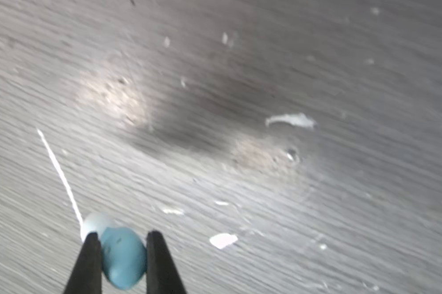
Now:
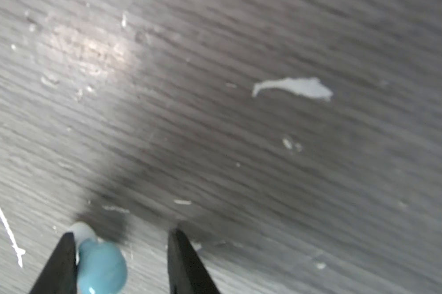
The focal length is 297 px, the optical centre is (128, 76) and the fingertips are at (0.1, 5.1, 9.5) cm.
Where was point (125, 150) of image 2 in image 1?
[180, 166]
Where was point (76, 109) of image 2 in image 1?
[147, 139]
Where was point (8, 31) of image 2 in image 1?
[104, 88]
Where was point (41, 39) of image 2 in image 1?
[127, 93]
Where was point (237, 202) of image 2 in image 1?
[259, 199]
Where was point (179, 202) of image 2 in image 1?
[220, 204]
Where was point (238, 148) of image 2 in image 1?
[259, 162]
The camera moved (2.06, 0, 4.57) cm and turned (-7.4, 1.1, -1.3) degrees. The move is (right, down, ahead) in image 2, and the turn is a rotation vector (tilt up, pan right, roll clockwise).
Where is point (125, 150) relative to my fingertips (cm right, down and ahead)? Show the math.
Match in image 1: (180, 166)
Lens distortion: small
Without the rotation = (180, 166) rotated by (7.4, -1.1, 1.3) degrees = (171, 126)
Shift in x = 171 - 125 = 46 px
Pixels from centre = 171 - 128 = 43 px
Depth = (focal length · move right - pixels from centre · move ahead) / shift = (297 · 2.06 - 43 · 4.57) / 46 = (611.82 - 196.51) / 46 = 415.31 / 46 = 9.0 cm
Right of the camera = (x - centre x) · depth / focal length = (125 - 128) · 9.0 / 297 = -0.1 cm
Down from the camera = (y - centre y) · depth / focal length = (150 - 76) · 9.0 / 297 = 2.2 cm
Offset = (right, down, depth) - fingertips = (-0.1, 2.2, 9.0) - (0.1, 5.1, 9.5) = (-0.2, -2.9, -0.5) cm
If I closed now, would that point be between the fingertips? no
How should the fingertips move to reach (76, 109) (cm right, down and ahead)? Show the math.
Match in image 1: (147, 139)
Lens distortion: small
Without the rotation = (147, 139) rotated by (7.4, -1.1, 1.3) degrees = (140, 100)
Shift in x = 140 - 76 = 64 px
Pixels from centre = 140 - 128 = 12 px
Depth = (focal length · move right - pixels from centre · move ahead) / shift = (297 · 2.06 - 12 · 4.57) / 64 = (611.82 - 54.84) / 64 = 556.98 / 64 = 8.7 cm
Right of the camera = (x - centre x) · depth / focal length = (76 - 128) · 8.7 / 297 = -1.5 cm
Down from the camera = (y - centre y) · depth / focal length = (109 - 76) · 8.7 / 297 = 1.0 cm
Offset = (right, down, depth) - fingertips = (-1.5, 1.0, 8.7) - (0.1, 5.1, 9.5) = (-1.6, -4.1, -0.8) cm
If I closed now, would that point be between the fingertips? no
